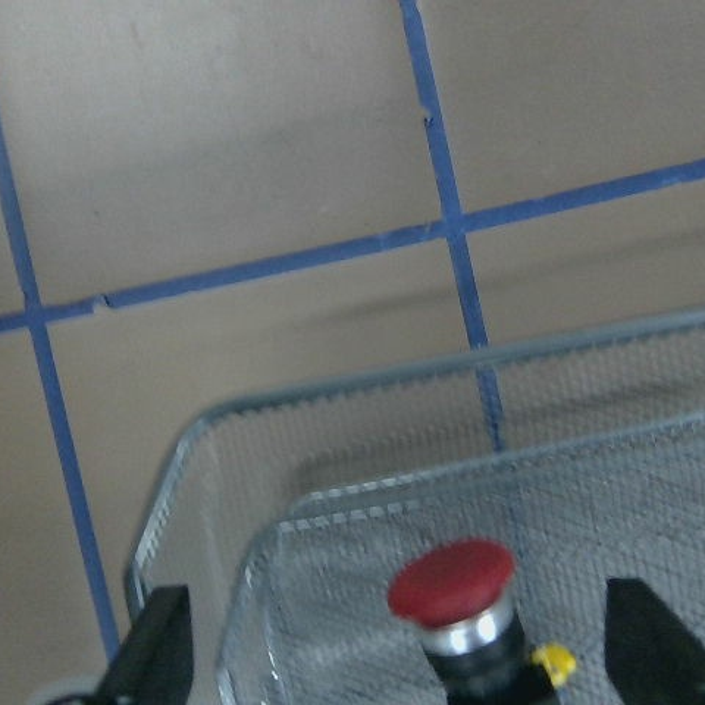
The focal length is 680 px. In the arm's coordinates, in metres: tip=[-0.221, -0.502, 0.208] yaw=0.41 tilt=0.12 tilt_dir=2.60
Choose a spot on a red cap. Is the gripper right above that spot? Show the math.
Red cap: pixel (460, 579)
Spot straight below the gripper: (394, 459)
Gap right in the picture ≈ 0.020 m
Gap up in the picture ≈ -0.013 m
Picture right, in the arm's axes = (cos(yaw), sin(yaw)) = (cos(0.41), sin(0.41)) = (0.917, 0.399)
Picture up, in the arm's axes = (-sin(yaw), cos(yaw)) = (-0.399, 0.917)
Move = gap right × picture right + gap up × picture up = 0.020 × (0.917, 0.399) + (-0.013) × (-0.399, 0.917) = (0.024, -0.004) m
Target = tip + move = (-0.221, -0.502) + (0.024, -0.004) = (-0.197, -0.506) m
Distance to move = √(0.024² + (-0.004)²) = 0.024 m
Lined up (within 0.02 m)? 0.024 ≥ 0.02, so no
